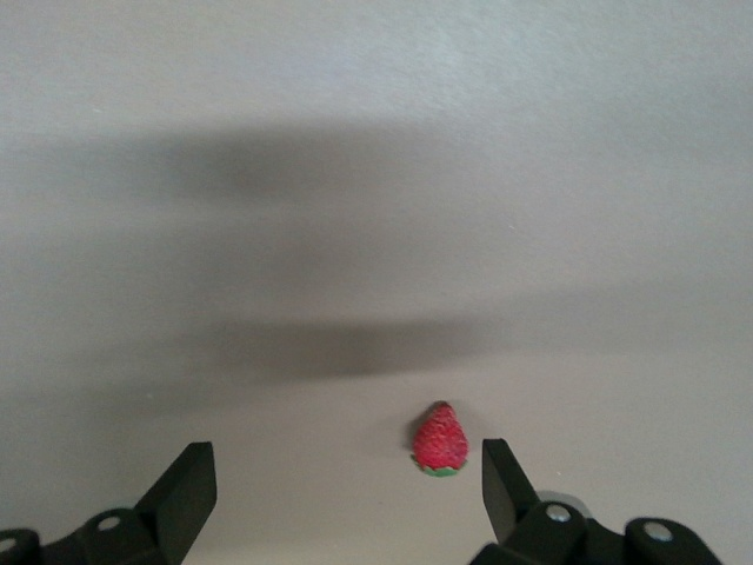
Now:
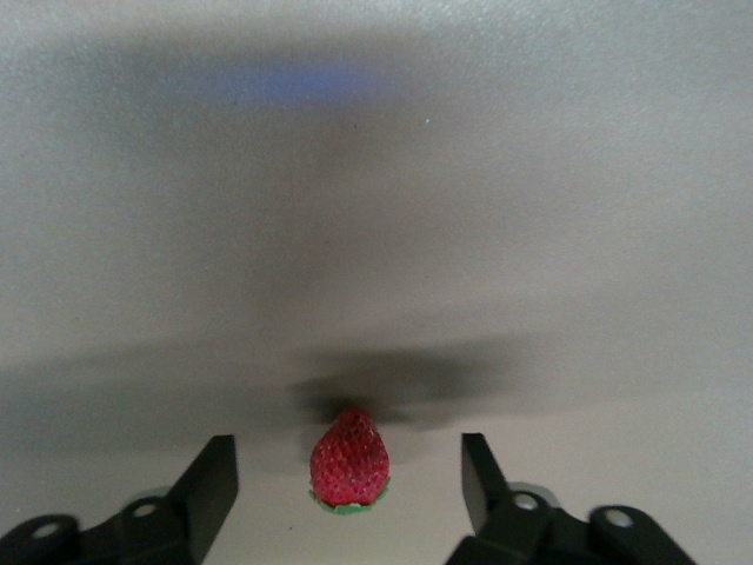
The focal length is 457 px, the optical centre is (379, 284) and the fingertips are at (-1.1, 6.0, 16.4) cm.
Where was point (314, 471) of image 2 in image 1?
[419, 445]
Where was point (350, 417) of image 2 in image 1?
[442, 410]
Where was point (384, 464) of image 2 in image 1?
[465, 443]
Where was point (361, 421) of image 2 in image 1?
[450, 413]
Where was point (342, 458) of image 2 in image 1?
[440, 436]
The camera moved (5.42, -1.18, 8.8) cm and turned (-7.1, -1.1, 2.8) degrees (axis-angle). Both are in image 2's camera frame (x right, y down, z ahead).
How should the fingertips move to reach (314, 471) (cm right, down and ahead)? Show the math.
In image 1: (419, 445)
Lens distortion: small
Corrected for the turn = (419, 445) rotated by (7.1, 1.1, -2.8) degrees = (433, 382)
Disparity in x = 433 − 314 = 119 px
Pixels from centre = 433 − 379 = 54 px
Depth = (focal length × move right − pixels from centre × move ahead) / disparity = (457 × 5.42 − 54 × 8.8) / 119 = (2476.94 − 475.2) / 119 = 2001.74 / 119 = 16.8 cm
Right of the camera = (x − centre x) × depth / focal length = (314 − 379) × 16.8 / 457 = -2.4 cm
Down from the camera = (y − centre y) × depth / focal length = (471 − 284) × 16.8 / 457 = 6.9 cm
Offset = (right, down, depth) − fingertips = (-2.4, 6.9, 16.8) − (-1.1, 6.0, 16.4) = (-1.3, 0.9, 0.4) cm
If I closed now, would that point be between the fingertips? yes
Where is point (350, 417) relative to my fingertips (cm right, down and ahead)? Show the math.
In image 1: (442, 410)
Lens distortion: small
Corrected for the turn = (442, 410) rotated by (7.1, 1.1, -2.8) degrees = (454, 348)
Disparity in x = 454 − 350 = 104 px
Pixels from centre = 454 − 379 = 75 px
Depth = (focal length × move right − pixels from centre × move ahead) / disparity = (457 × 5.42 − 75 × 8.8) / 104 = (2476.94 − 660) / 104 = 1816.94 / 104 = 17.5 cm
Right of the camera = (x − centre x) × depth / focal length = (350 − 379) × 17.5 / 457 = -1.1 cm
Down from the camera = (y − centre y) × depth / focal length = (417 − 284) × 17.5 / 457 = 5.1 cm
Offset = (right, down, depth) − fingertips = (-1.1, 5.1, 17.5) − (-1.1, 6.0, 16.4) = (0.0, -0.9, 1.1) cm
If I closed now, would that point be between the fingertips? maybe
